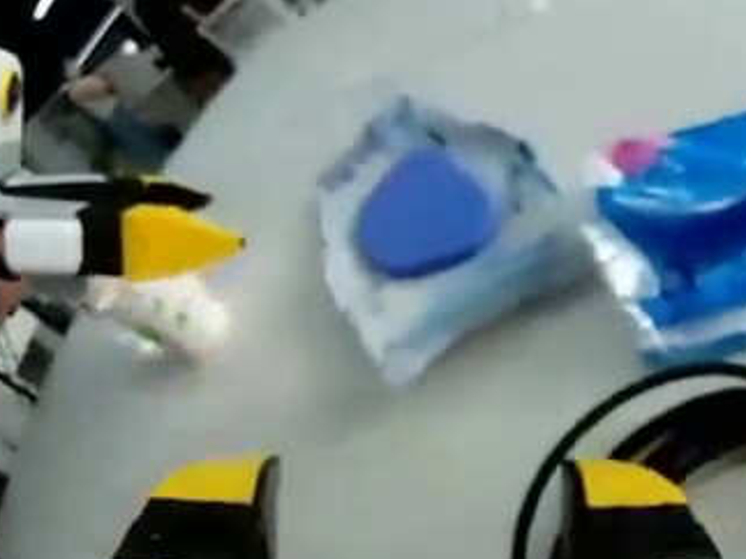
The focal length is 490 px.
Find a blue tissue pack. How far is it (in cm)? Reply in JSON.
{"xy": [433, 259], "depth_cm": 23.6}
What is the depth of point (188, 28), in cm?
273.6
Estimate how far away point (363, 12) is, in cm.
70.9
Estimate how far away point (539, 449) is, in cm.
16.0
